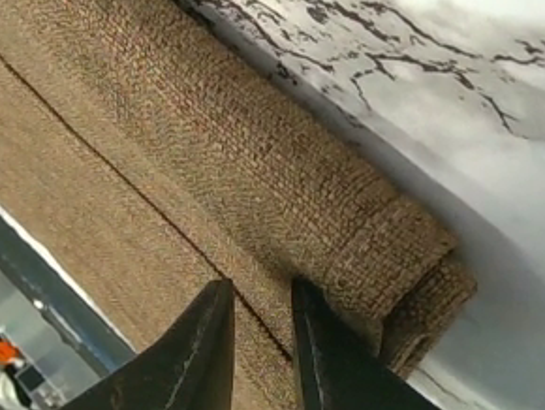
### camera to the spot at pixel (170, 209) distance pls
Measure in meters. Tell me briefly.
The depth of the spot at pixel (170, 209) is 0.162 m.

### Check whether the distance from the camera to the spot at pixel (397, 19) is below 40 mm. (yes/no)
no

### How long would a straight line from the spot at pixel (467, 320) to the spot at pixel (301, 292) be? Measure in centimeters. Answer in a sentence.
The direct distance between the spot at pixel (467, 320) and the spot at pixel (301, 292) works out to 2.9 cm.

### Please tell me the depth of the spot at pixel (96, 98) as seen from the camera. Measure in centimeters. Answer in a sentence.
Measured from the camera, the spot at pixel (96, 98) is 15.0 cm away.

